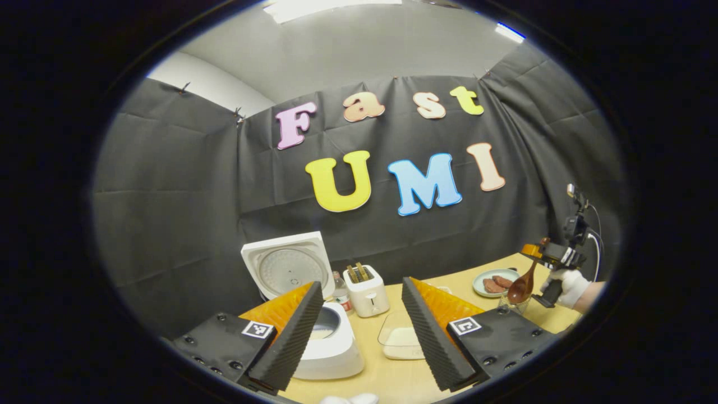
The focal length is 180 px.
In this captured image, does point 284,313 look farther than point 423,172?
No

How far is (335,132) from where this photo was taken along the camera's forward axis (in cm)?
99.6

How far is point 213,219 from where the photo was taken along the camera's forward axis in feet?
2.549

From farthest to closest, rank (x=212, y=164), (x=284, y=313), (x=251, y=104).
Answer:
(x=251, y=104) > (x=212, y=164) > (x=284, y=313)

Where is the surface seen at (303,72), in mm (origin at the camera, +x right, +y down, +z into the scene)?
(-838, -2222, 1885)

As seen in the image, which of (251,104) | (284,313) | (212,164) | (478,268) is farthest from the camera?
(251,104)

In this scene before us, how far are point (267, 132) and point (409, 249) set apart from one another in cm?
125.1

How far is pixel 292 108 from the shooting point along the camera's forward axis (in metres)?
1.043

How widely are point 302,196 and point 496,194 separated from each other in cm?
113.5

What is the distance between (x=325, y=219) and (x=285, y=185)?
336mm

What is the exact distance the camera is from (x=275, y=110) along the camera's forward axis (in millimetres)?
1066

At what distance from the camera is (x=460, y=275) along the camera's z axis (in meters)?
0.697

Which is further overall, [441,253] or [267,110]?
[267,110]

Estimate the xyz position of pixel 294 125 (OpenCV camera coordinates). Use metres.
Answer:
(-0.434, -0.592, 1.033)

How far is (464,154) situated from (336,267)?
1046 millimetres

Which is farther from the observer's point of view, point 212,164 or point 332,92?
point 332,92

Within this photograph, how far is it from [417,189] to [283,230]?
81.0 centimetres

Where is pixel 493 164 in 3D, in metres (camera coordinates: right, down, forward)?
(0.801, -0.264, 0.822)

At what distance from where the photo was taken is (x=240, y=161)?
3.426 feet

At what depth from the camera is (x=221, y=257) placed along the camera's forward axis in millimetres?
753

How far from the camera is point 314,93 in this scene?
3.465ft

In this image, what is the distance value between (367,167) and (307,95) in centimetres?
82.5

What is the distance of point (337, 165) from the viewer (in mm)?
978
